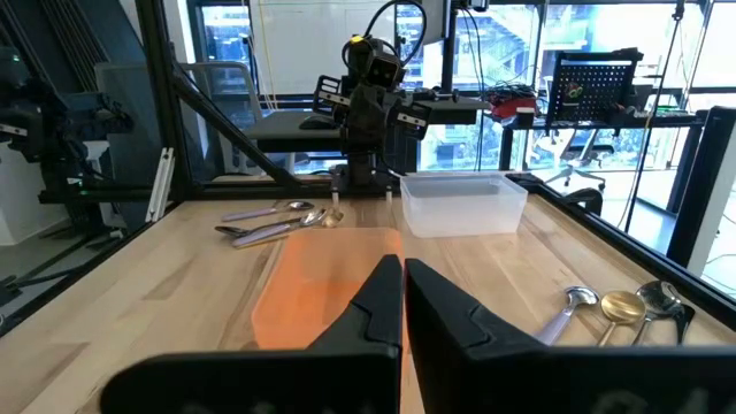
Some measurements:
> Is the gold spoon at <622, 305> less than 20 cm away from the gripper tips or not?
No
